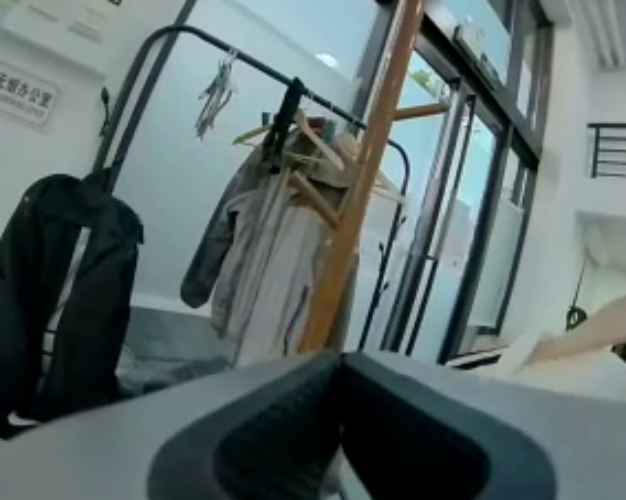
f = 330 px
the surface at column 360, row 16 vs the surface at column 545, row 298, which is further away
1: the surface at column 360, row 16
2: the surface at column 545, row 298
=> 2: the surface at column 545, row 298
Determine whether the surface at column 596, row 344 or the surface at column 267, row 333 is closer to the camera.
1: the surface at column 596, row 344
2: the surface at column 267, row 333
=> 1: the surface at column 596, row 344
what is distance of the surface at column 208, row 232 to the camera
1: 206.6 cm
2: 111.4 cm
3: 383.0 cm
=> 2: 111.4 cm
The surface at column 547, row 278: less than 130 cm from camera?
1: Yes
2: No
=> 2: No
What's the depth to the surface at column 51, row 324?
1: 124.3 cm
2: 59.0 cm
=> 2: 59.0 cm
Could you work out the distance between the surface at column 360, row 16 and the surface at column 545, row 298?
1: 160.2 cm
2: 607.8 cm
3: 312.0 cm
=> 3: 312.0 cm
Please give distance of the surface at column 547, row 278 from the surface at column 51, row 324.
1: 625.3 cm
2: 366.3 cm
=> 2: 366.3 cm
